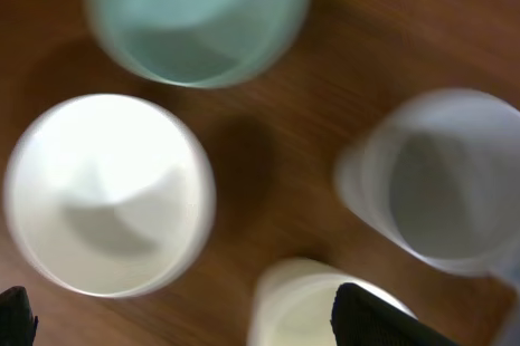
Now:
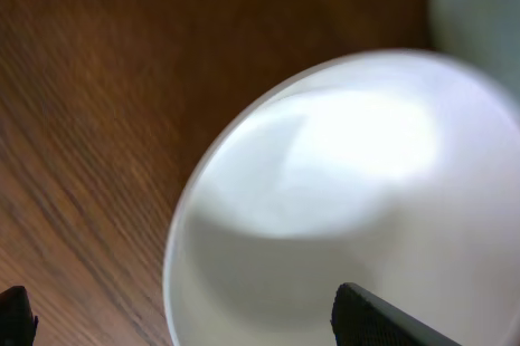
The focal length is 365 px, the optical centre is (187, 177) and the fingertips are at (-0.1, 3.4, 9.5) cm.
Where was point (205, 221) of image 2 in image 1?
[73, 209]
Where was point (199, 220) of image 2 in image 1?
[70, 209]
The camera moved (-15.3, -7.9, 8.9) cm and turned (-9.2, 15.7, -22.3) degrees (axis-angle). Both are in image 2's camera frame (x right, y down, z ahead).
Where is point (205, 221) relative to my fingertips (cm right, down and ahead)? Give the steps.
Match in image 1: (73, 209)
Lens distortion: small
Corrected for the turn = (73, 209) rotated by (9.2, -15.7, 22.3) degrees = (-42, 78)
Parallax in x = -42 - 205 = -247 px
Pixels from centre = -42 - 187 = -229 px
Depth = (focal length * move right - pixels from centre * move ahead) / parallax = (365 * (-15.3) - (-229) * 8.9) / (-247) = (-5584.5 - (-2038.1)) / (-247) = -3546.4 / (-247) = 14.4 cm
Right of the camera = (x - centre x) * depth / focal length = (205 - 187) * 14.4 / 365 = 0.7 cm
Down from the camera = (y - centre y) * depth / focal length = (221 - 177) * 14.4 / 365 = 1.7 cm
Offset = (right, down, depth) - fingertips = (0.7, 1.7, 14.4) - (-0.1, 3.4, 9.5) = (0.8, -1.7, 4.9) cm
Between the fingers? no
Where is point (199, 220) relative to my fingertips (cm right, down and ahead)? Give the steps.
Match in image 1: (70, 209)
Lens distortion: small
Corrected for the turn = (70, 209) rotated by (9.2, -15.7, 22.3) degrees = (-46, 76)
Parallax in x = -46 - 199 = -245 px
Pixels from centre = -46 - 187 = -233 px
Depth = (focal length * move right - pixels from centre * move ahead) / parallax = (365 * (-15.3) - (-233) * 8.9) / (-245) = (-5584.5 - (-2073.7)) / (-245) = -3510.8 / (-245) = 14.3 cm
Right of the camera = (x - centre x) * depth / focal length = (199 - 187) * 14.3 / 365 = 0.5 cm
Down from the camera = (y - centre y) * depth / focal length = (220 - 177) * 14.3 / 365 = 1.7 cm
Offset = (right, down, depth) - fingertips = (0.5, 1.7, 14.3) - (-0.1, 3.4, 9.5) = (0.6, -1.7, 4.8) cm
Between the fingers? no
